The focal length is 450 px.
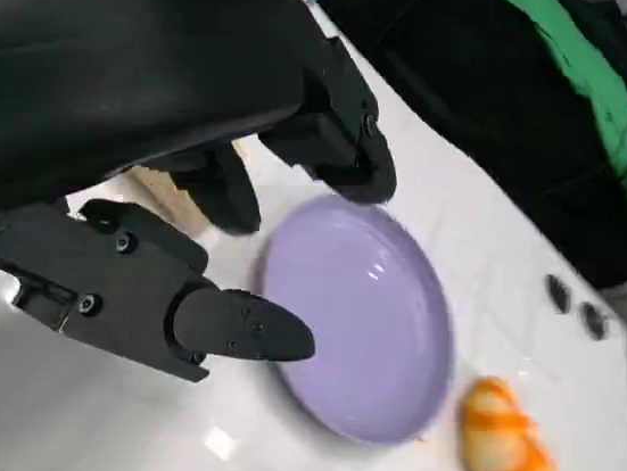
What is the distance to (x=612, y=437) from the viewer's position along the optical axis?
55.8 centimetres

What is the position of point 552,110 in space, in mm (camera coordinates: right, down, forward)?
(416, -218, 771)

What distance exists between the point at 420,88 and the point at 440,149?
0.318 m

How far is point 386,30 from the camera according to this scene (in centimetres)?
81.5

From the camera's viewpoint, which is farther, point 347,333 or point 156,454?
point 347,333

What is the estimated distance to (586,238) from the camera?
2.880ft

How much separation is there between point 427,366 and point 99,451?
26.4 centimetres

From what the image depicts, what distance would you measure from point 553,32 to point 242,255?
0.715 m

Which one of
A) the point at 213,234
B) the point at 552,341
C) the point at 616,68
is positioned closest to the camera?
the point at 213,234

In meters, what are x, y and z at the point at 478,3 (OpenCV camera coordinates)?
(0.273, -0.386, 0.729)

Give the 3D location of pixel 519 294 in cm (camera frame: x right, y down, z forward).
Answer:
(25.5, 7.3, 55.6)

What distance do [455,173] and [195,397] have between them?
0.437m

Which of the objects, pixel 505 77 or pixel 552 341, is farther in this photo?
pixel 505 77

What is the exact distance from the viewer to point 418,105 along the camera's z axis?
866 mm

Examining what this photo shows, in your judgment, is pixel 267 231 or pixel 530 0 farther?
pixel 530 0

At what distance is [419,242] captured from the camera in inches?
18.61

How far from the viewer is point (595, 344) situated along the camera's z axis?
2.070 feet

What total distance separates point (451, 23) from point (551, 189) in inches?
14.35

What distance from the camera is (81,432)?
232mm

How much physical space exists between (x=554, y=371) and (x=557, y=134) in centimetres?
45.1

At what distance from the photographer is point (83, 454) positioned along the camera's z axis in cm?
22.9

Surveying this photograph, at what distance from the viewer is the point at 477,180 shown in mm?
608

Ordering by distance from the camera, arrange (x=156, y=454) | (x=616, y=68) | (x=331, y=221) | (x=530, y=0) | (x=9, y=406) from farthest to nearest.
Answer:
(x=616, y=68)
(x=530, y=0)
(x=331, y=221)
(x=156, y=454)
(x=9, y=406)
